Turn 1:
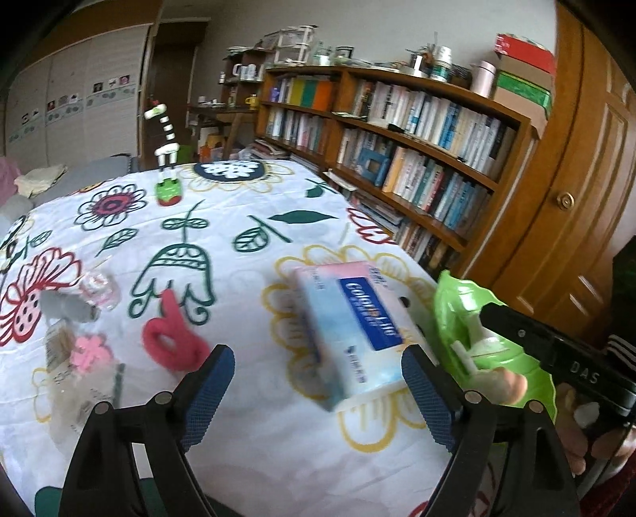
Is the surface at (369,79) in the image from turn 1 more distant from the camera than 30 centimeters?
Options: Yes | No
Yes
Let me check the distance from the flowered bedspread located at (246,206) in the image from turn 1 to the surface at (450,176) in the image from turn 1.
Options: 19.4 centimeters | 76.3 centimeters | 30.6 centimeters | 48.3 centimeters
76.3 centimeters
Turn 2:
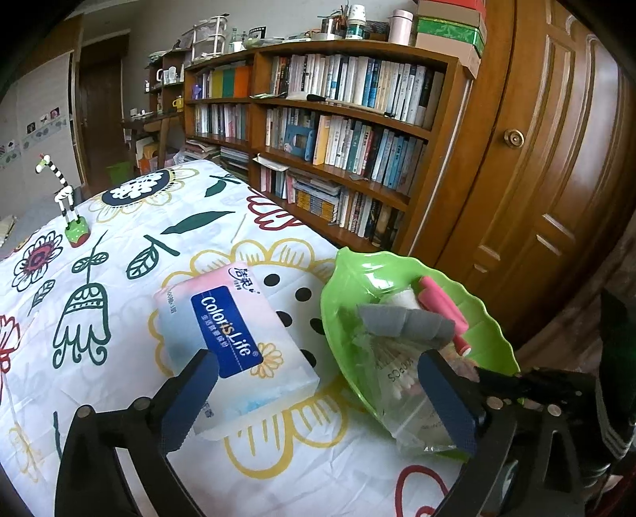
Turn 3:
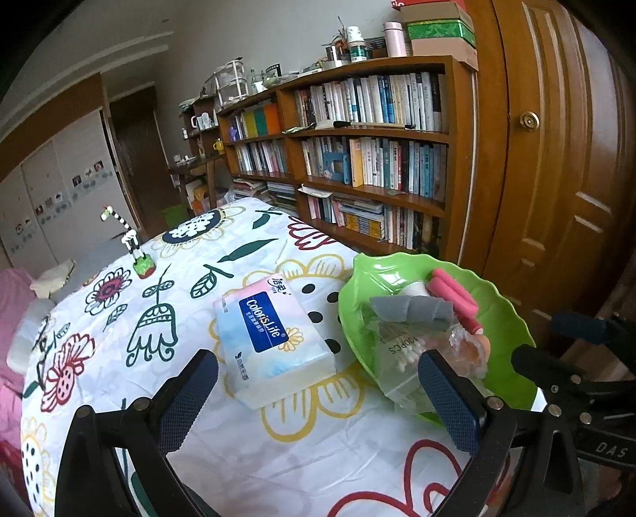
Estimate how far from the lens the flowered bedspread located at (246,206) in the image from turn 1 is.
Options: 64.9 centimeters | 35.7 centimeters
35.7 centimeters
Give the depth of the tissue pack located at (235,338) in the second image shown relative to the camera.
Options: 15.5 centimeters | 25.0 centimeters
15.5 centimeters
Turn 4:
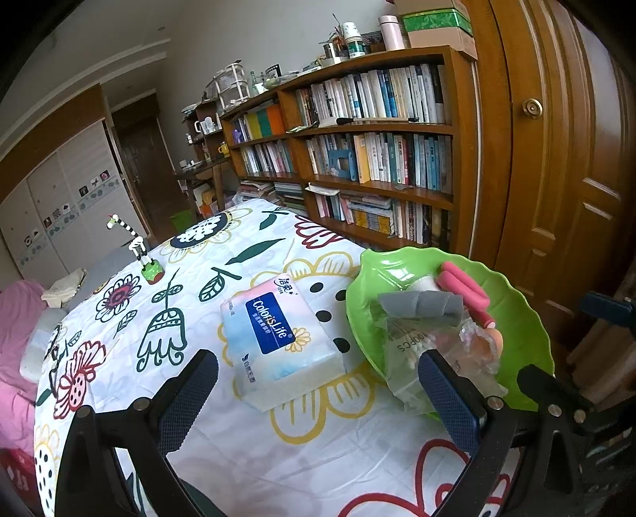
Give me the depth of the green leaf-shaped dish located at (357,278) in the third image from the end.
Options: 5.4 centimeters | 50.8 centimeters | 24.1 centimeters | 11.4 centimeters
24.1 centimeters
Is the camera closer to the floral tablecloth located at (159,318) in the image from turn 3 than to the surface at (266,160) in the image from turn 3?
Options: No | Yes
Yes
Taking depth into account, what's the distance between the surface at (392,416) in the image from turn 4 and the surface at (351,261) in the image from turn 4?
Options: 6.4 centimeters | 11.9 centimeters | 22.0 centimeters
22.0 centimeters
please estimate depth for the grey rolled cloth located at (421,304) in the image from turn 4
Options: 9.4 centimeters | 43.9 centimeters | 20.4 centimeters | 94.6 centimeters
20.4 centimeters
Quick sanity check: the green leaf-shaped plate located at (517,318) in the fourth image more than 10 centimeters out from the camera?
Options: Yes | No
Yes
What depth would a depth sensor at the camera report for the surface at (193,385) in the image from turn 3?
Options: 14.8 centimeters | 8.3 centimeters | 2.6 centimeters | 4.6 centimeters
8.3 centimeters
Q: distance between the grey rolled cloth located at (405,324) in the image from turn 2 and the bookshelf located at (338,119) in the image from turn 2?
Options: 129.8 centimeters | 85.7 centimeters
85.7 centimeters
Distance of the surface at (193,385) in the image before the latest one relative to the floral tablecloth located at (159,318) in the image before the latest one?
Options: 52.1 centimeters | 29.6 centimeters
29.6 centimeters
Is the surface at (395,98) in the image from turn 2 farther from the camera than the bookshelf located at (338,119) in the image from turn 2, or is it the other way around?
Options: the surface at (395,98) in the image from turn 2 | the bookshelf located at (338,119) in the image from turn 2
the bookshelf located at (338,119) in the image from turn 2
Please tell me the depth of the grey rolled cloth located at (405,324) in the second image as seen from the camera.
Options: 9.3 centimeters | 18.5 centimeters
18.5 centimeters
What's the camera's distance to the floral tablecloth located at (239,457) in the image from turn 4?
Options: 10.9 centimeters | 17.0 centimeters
17.0 centimeters
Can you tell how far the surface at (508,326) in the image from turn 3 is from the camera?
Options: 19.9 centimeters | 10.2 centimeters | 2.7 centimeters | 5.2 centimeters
19.9 centimeters
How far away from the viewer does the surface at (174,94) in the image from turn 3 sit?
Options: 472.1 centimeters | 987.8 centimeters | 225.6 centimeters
225.6 centimeters
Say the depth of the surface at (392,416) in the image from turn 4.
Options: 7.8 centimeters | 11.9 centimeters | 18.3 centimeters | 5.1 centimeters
18.3 centimeters
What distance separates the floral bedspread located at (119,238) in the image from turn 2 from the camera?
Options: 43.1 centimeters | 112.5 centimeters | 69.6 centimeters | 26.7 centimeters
26.7 centimeters
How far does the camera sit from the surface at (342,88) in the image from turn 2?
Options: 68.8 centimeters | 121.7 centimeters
68.8 centimeters
